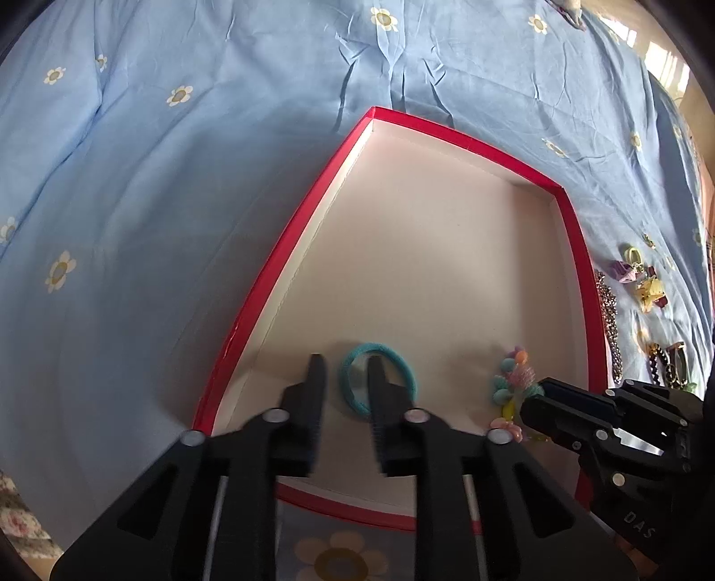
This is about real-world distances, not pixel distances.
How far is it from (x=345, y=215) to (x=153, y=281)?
0.139m

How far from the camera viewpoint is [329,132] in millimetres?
259

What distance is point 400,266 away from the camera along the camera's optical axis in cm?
16.1

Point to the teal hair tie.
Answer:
(398, 363)

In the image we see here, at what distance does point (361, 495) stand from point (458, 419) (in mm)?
61

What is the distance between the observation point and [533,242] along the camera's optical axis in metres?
0.191

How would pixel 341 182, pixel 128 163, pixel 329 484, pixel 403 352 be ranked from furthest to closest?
pixel 128 163
pixel 341 182
pixel 403 352
pixel 329 484

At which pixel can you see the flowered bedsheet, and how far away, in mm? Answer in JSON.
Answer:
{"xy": [179, 179], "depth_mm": 205}

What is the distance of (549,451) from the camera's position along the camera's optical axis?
11.1 centimetres

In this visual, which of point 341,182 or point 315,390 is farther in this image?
point 341,182

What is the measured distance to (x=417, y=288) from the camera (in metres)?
0.155

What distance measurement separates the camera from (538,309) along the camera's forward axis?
157mm

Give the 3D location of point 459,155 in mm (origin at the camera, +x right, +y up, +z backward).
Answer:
(111, 133, -226)

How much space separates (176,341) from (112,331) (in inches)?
2.68

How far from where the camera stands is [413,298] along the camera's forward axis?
5.98 inches

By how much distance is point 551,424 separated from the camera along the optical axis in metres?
0.093

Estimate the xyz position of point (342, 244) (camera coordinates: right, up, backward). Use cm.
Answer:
(-0.2, 2.9, -16.4)

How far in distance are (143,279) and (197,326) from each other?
0.241 ft
